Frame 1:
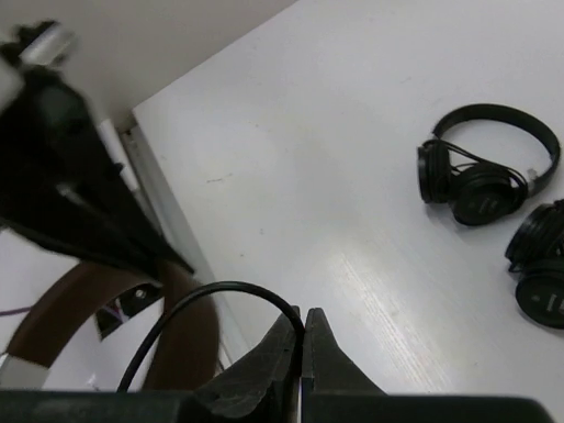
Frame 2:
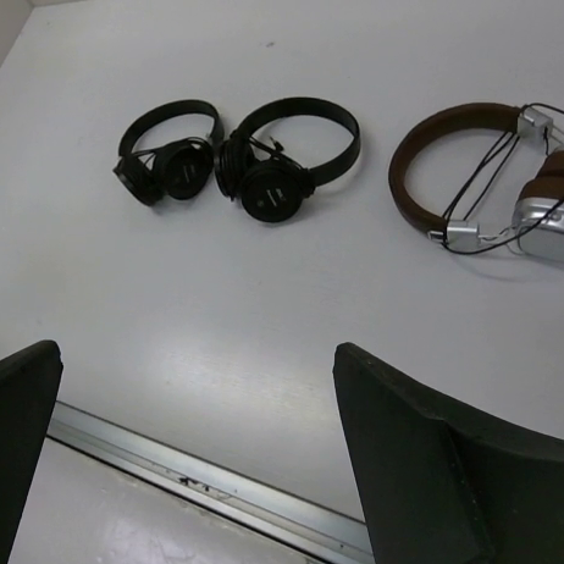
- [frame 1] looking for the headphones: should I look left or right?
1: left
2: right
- 2
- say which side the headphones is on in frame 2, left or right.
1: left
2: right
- 1
